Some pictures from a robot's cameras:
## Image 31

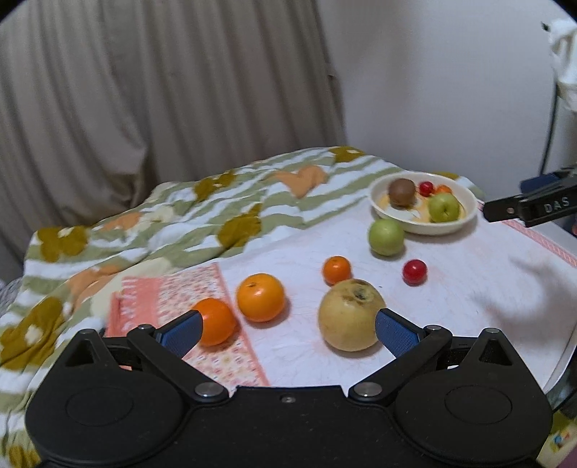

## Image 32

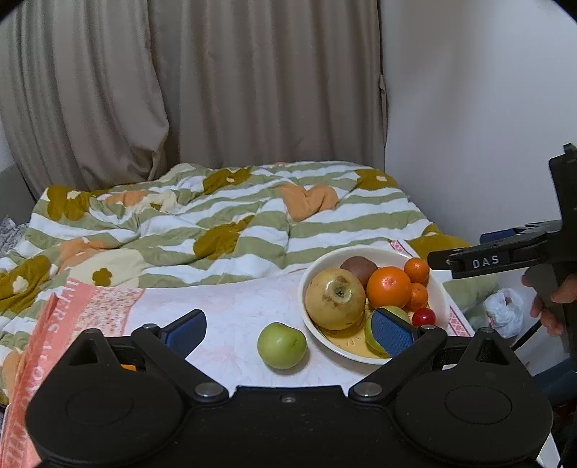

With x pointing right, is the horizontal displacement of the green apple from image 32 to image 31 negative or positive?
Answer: positive
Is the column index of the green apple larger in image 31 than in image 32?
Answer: yes
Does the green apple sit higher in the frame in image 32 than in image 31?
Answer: no
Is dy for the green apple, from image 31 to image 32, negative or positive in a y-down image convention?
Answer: positive
